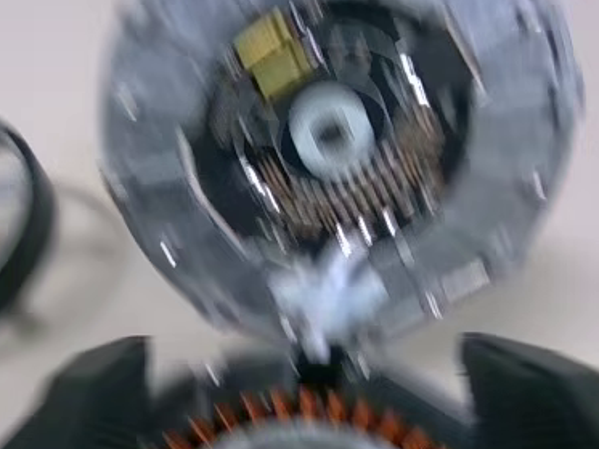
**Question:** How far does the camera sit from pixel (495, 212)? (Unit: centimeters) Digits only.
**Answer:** 13.7

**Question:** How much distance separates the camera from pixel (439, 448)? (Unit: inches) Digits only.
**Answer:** 5.3

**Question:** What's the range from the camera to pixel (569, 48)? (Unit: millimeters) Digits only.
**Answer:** 128

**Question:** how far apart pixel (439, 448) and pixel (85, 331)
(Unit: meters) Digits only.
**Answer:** 0.105

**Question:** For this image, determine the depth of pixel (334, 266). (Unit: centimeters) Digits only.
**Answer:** 14.0

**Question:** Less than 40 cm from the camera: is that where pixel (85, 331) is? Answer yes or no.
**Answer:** yes

